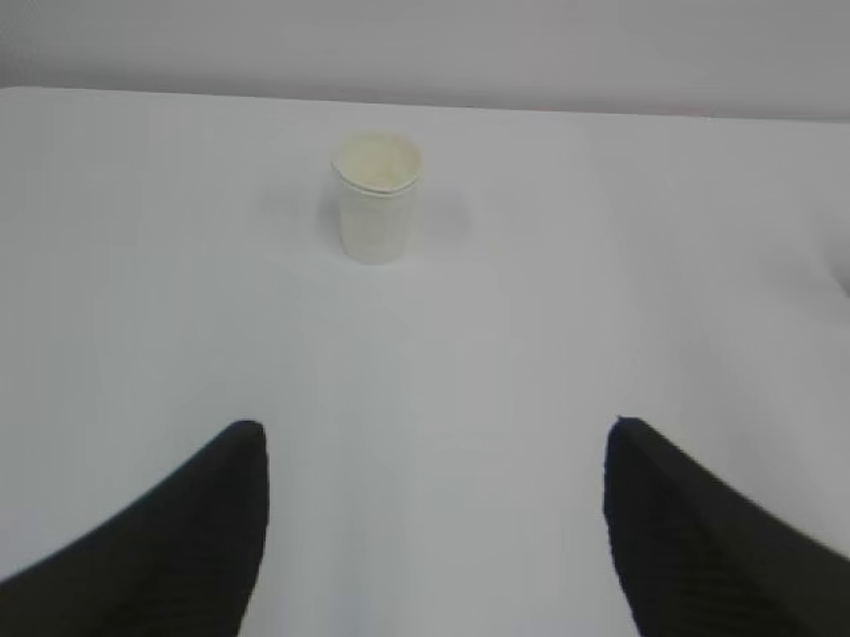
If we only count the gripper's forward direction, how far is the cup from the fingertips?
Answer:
16.5 inches.
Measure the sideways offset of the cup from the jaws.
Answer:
Left by 1.7 inches.
